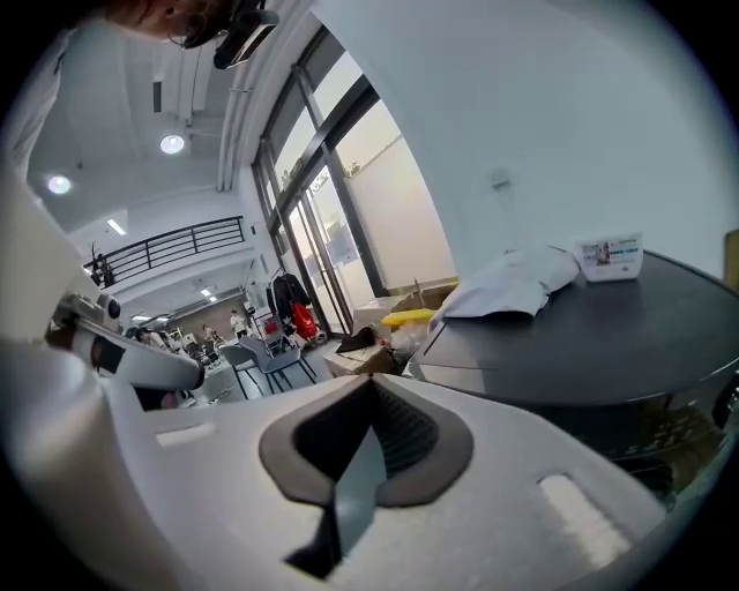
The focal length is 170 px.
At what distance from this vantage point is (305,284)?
2.936 m

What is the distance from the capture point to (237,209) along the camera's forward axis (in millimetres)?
3855

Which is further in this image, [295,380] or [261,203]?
[261,203]

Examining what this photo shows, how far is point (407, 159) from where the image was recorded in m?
1.204

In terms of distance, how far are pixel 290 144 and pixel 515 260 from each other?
10.881 ft

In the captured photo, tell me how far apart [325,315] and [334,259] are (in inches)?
45.58

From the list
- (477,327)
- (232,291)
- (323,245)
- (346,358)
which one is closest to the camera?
(477,327)

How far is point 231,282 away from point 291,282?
3.138m

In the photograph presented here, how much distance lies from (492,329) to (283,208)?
129.39 inches

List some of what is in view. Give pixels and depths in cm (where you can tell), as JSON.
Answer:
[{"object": "white cloth", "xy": [515, 283], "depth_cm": 25.6}, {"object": "small white box", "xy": [607, 257]}]

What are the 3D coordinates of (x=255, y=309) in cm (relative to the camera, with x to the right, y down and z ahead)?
(-263.4, 44.3, 362.5)

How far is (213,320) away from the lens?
4274 mm

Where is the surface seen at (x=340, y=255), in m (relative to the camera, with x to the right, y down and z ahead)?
(-0.368, -0.442, 2.149)

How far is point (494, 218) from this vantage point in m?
0.717

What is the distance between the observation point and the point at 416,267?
4.997 ft

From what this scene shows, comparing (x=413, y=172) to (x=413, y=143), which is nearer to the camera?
(x=413, y=143)

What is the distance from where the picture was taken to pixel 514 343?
0.204m

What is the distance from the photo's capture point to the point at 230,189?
375.6cm
